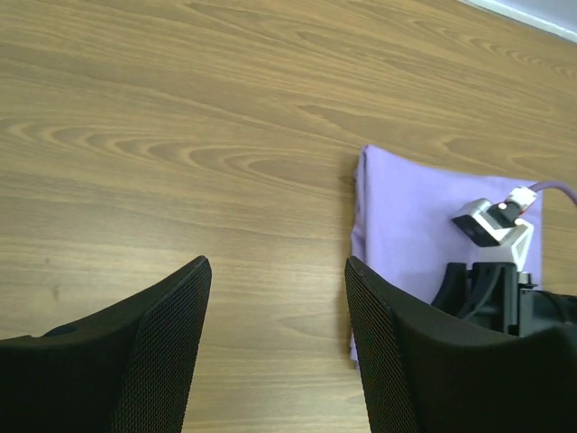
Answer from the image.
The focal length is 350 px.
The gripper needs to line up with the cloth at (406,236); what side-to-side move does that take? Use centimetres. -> I'd say 12.8 centimetres to the right.
